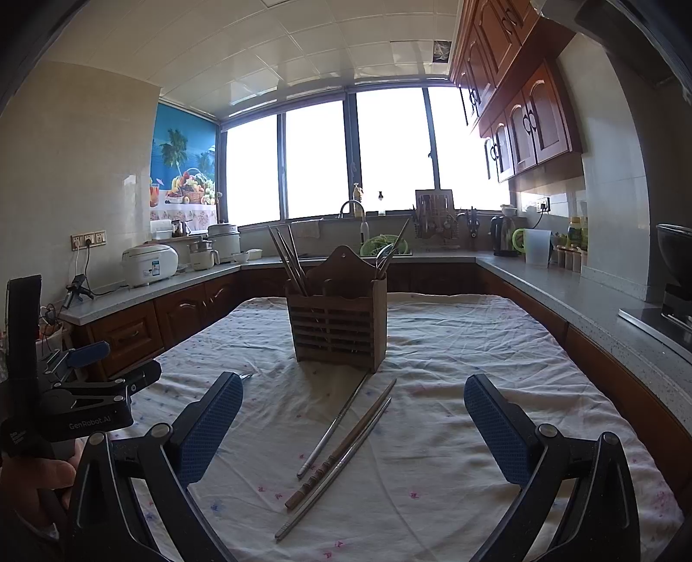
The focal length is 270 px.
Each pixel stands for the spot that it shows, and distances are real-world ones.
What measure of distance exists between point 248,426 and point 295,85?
8.300 ft

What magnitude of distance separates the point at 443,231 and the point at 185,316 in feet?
5.344

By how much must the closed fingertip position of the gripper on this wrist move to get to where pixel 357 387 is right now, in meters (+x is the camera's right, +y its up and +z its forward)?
(0.006, -0.089, 0.224)

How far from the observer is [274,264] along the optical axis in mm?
1576

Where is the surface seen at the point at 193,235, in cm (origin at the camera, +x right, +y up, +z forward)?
(-122.5, 47.0, 175.9)

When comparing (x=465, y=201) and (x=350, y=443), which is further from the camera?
(x=465, y=201)

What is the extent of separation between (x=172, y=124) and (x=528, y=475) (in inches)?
102.32

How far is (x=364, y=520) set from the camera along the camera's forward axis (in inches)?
6.06

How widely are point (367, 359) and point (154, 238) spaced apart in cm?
181.4

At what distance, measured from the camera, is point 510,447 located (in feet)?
0.214

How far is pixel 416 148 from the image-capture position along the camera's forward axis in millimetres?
1901

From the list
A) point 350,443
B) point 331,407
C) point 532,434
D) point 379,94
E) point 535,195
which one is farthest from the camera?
point 379,94

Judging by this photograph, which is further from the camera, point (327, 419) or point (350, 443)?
point (327, 419)

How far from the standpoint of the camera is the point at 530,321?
498 mm

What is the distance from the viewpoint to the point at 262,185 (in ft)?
7.365

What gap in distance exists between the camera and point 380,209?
2.027 metres

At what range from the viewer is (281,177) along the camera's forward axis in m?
2.182

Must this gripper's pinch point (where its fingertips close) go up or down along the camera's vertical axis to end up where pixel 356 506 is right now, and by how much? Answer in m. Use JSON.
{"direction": "down", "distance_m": 0.136}

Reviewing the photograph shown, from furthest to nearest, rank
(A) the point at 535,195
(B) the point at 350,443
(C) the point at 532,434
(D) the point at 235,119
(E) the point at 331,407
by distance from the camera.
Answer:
(D) the point at 235,119, (A) the point at 535,195, (E) the point at 331,407, (B) the point at 350,443, (C) the point at 532,434

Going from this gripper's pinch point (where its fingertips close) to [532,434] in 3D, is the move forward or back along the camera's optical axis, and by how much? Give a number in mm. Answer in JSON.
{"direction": "back", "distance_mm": 68}

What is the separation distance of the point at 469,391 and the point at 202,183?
263.3 centimetres

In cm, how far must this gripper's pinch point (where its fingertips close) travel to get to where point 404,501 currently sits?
14.5

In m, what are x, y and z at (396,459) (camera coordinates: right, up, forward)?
(0.043, -0.157, 0.220)

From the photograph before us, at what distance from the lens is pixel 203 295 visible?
1301 mm

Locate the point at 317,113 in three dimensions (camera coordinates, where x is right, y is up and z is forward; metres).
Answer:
(-0.309, 1.658, 1.992)

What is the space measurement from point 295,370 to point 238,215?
2.389 m

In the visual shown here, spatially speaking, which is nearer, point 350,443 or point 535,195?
point 350,443
